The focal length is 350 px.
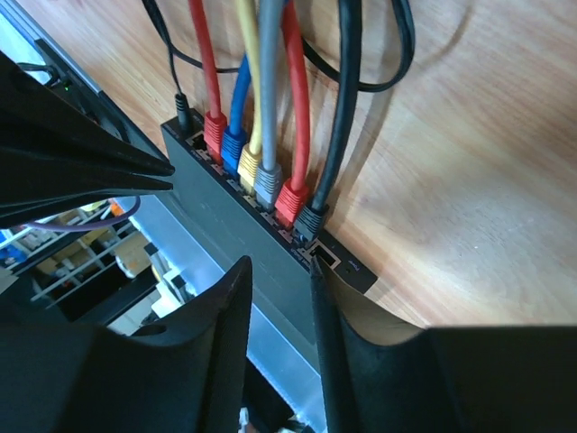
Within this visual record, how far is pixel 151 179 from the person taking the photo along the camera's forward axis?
167 millimetres

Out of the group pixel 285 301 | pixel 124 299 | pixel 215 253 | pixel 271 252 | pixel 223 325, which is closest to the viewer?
pixel 223 325

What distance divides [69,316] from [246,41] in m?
4.688

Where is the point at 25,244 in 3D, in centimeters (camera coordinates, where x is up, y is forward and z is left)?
(-30.7, 363.7, 273.1)

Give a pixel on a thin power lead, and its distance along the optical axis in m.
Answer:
[180, 101], 0.198 m

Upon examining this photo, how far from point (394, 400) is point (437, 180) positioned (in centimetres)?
8.8

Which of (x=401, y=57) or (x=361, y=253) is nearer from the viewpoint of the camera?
(x=401, y=57)

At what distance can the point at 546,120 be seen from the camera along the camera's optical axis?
0.082m

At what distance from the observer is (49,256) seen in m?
3.723

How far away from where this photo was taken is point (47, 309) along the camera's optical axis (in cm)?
387.4

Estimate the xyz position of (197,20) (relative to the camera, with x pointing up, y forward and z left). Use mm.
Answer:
(80, 143, 36)

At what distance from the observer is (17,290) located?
12.403ft

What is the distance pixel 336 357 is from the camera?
0.238 ft

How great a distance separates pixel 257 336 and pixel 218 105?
42.8 cm

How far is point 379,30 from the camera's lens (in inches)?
3.95

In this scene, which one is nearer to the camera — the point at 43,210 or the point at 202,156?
the point at 43,210

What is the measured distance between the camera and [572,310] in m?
0.107

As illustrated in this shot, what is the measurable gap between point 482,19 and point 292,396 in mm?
662
